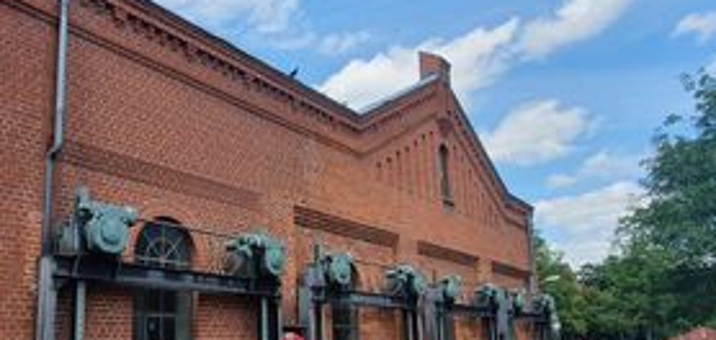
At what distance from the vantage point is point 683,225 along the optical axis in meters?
28.7

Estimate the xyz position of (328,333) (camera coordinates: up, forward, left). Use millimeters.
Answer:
(-3290, 13937, 636)

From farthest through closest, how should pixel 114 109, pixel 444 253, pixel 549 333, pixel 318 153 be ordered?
pixel 549 333
pixel 444 253
pixel 318 153
pixel 114 109

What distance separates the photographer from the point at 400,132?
19172mm

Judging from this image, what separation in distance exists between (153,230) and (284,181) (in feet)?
12.5

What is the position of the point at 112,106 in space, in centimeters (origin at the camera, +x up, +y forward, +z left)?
(96, 1006, 370)

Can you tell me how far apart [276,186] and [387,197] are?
509cm

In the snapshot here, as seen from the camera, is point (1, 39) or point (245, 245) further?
point (245, 245)

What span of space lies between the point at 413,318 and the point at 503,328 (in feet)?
20.0

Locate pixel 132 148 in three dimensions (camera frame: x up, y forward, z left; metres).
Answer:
(0.34, 10.24, 3.45)

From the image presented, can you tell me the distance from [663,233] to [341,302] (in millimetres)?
19213

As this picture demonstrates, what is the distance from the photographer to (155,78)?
11.0 metres

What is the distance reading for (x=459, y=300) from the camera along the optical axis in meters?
19.8

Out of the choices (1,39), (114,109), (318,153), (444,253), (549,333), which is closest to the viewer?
(1,39)

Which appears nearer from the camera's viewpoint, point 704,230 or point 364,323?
point 364,323

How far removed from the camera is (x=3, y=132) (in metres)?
8.15

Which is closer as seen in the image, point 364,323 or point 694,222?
point 364,323

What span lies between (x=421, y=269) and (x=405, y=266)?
2363 mm

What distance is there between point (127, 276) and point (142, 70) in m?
3.53

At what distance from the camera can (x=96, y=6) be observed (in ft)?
33.2

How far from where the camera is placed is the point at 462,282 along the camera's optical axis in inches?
819

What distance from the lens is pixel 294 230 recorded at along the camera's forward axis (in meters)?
13.9

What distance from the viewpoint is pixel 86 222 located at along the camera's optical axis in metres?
8.57
